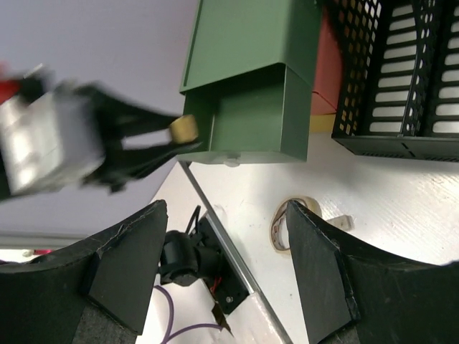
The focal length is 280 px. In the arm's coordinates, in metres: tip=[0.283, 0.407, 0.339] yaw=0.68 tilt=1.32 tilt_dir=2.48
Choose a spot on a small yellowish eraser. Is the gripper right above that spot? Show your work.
Small yellowish eraser: pixel (183, 128)
Spot straight below the gripper: (401, 246)
Error right in the image ≈ -0.102 m
Error up in the image ≈ 0.101 m
Image right, in the arm's axes = (cos(yaw), sin(yaw)) = (cos(0.68), sin(0.68)) = (0.778, 0.629)
Image up, in the arm's axes = (-sin(yaw), cos(yaw)) = (-0.629, 0.778)
Move = error right × image right + error up × image up = -0.102 × (0.778, 0.629) + 0.101 × (-0.629, 0.778) = (-0.143, 0.014) m
New position = tip + move = (0.283, 0.407) + (-0.143, 0.014) = (0.140, 0.421) m
Distance to move = √((-0.143)² + 0.014²) = 0.144 m
Lined up (within 0.02 m)? 0.144 ≥ 0.02, so no
